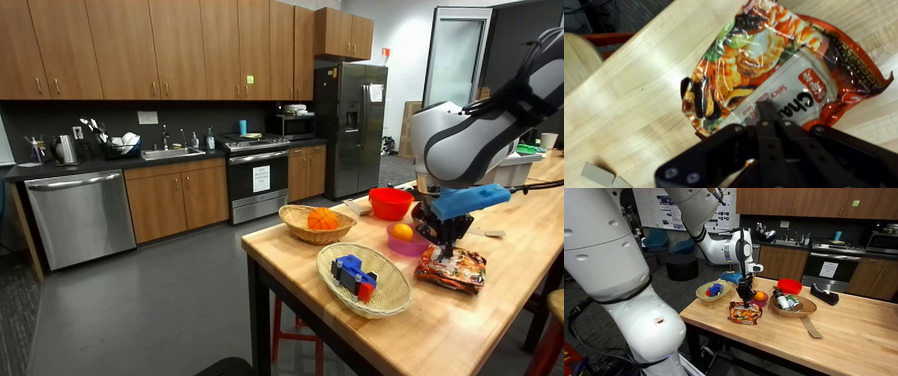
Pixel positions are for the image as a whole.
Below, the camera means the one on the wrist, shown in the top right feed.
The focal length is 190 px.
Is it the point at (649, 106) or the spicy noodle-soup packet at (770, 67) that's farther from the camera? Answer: The point at (649, 106)
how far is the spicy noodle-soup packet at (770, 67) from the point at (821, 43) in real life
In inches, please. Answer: 1.6 inches
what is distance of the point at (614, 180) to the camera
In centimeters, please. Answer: 32.2 centimeters
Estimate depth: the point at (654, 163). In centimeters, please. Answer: 28.9 centimeters
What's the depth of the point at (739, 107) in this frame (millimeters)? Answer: 169 millimeters
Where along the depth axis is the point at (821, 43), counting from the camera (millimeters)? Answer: 142 millimeters
